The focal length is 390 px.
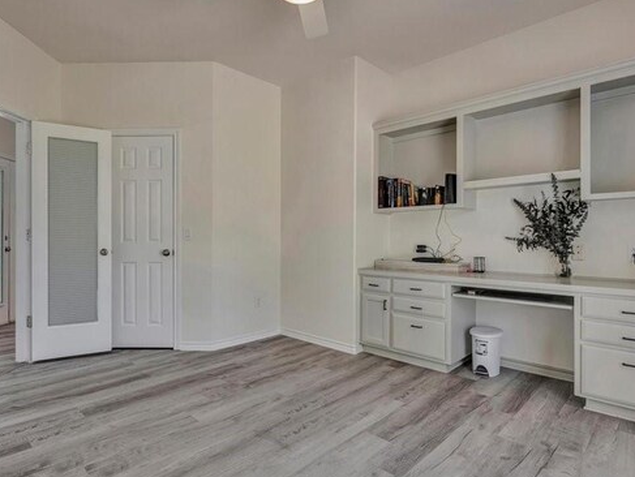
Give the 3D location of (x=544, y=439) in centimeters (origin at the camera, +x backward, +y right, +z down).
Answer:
(-221, 121, 108)

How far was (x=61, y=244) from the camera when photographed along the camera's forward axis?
10.7 ft

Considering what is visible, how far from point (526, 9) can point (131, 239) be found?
3761mm

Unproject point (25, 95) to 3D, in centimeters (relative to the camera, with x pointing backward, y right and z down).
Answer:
(-308, -249, -122)

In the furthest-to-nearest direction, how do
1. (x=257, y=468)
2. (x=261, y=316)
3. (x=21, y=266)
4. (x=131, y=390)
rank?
(x=261, y=316), (x=21, y=266), (x=131, y=390), (x=257, y=468)

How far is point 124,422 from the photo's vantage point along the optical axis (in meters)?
2.20

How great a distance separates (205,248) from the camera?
365 centimetres

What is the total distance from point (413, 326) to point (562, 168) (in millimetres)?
1628

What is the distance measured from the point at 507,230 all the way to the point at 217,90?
288 centimetres

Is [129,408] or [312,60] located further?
[312,60]

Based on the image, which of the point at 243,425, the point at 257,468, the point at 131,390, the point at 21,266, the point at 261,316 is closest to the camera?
the point at 257,468

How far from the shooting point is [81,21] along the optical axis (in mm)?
2821

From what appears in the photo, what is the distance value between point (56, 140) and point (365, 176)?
2814 millimetres

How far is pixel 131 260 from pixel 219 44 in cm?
214

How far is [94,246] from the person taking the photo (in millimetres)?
3393

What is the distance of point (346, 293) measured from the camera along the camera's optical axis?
3.70 meters

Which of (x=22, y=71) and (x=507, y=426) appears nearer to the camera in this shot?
(x=507, y=426)

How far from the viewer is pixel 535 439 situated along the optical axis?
87.0 inches

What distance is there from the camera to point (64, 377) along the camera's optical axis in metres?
2.86

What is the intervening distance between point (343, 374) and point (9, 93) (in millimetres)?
3483

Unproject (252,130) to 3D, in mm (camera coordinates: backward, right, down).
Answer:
(-4005, -696, -1129)

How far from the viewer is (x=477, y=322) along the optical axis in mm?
3498
